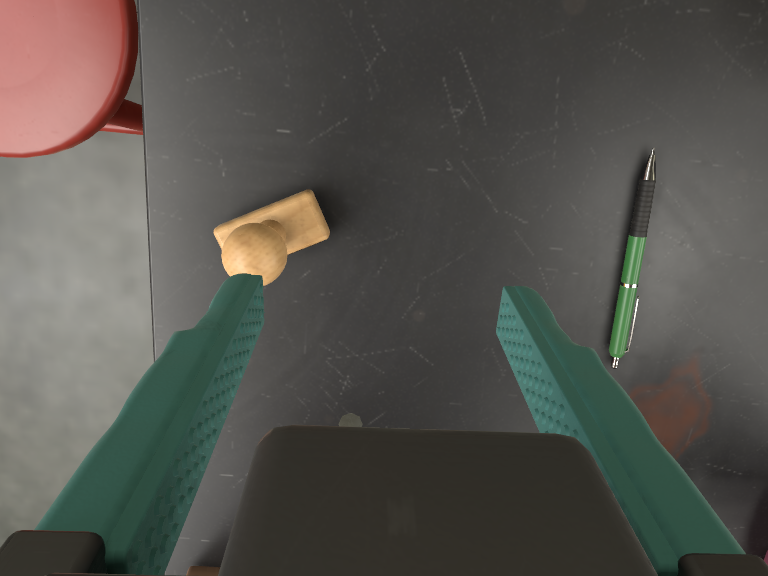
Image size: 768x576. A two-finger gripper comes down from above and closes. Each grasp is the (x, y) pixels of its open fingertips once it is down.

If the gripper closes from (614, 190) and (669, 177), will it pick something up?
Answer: No

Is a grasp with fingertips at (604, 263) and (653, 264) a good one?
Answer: Yes

